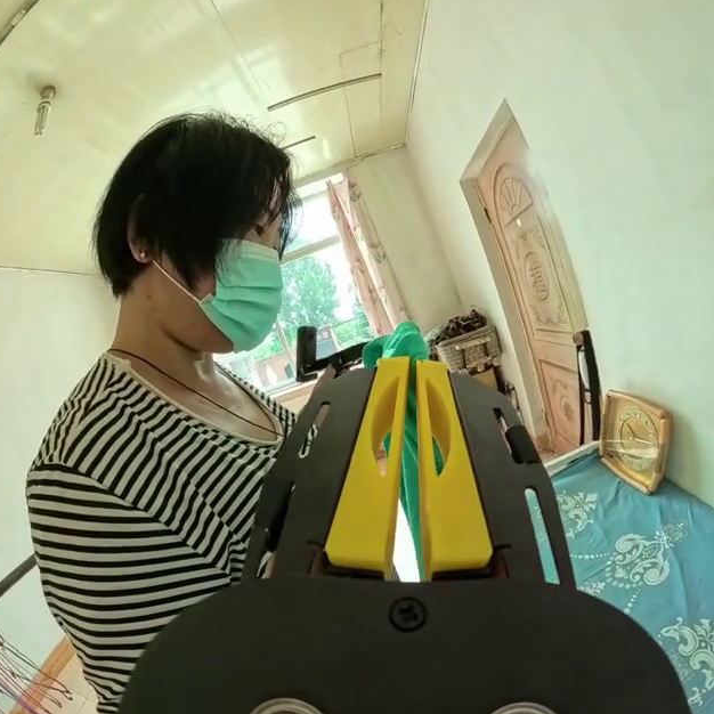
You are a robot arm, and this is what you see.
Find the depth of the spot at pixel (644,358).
0.93 metres.
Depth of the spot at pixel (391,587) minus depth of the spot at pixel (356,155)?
-3.40 metres.
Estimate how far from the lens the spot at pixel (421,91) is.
2.27 metres.
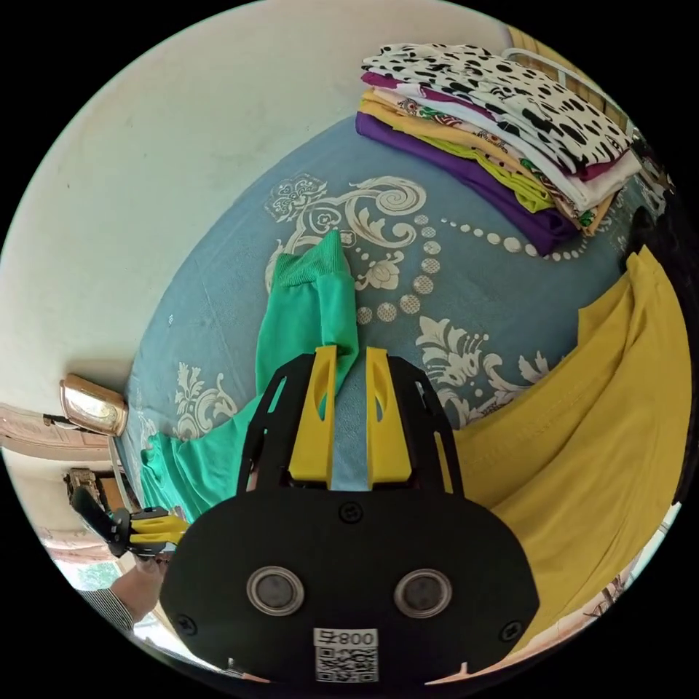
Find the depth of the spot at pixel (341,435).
0.21 metres.
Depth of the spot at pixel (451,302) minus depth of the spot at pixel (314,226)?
-0.08 metres.
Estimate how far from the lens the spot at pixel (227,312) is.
0.31 metres.
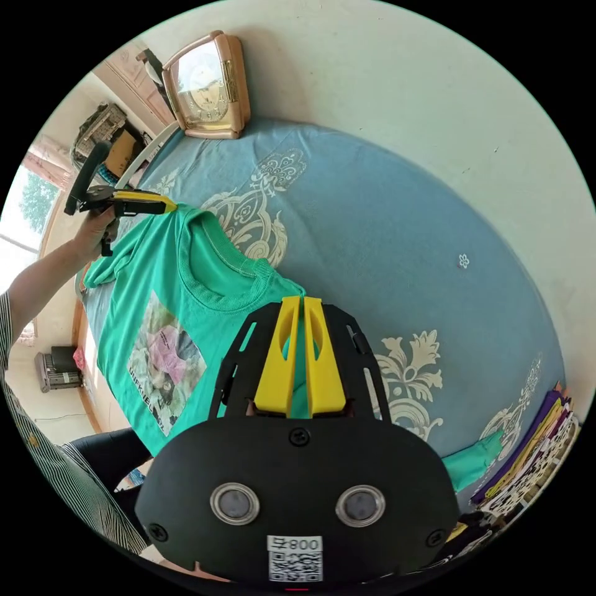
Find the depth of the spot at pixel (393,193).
0.26 metres.
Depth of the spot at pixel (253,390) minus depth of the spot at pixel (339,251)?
-0.21 metres.
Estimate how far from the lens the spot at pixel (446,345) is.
0.22 metres.
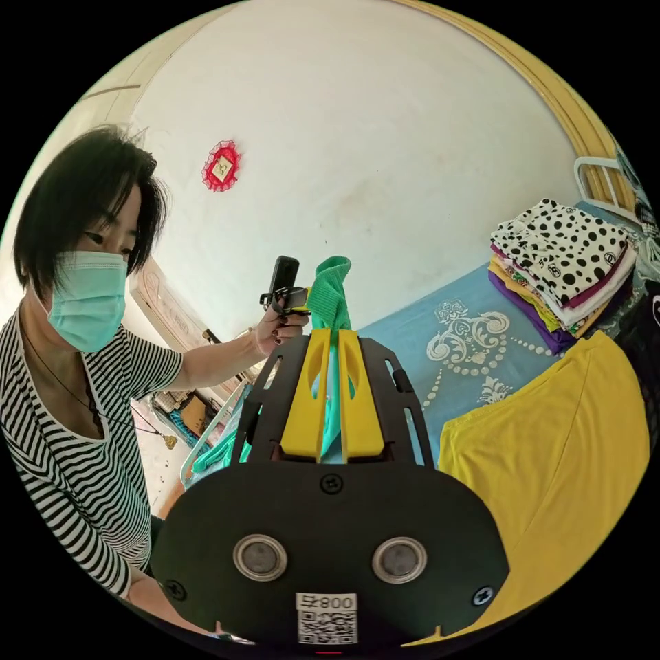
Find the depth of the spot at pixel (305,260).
0.88 metres.
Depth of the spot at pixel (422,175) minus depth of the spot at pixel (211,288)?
-0.64 metres.
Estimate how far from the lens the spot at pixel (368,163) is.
0.57 metres.
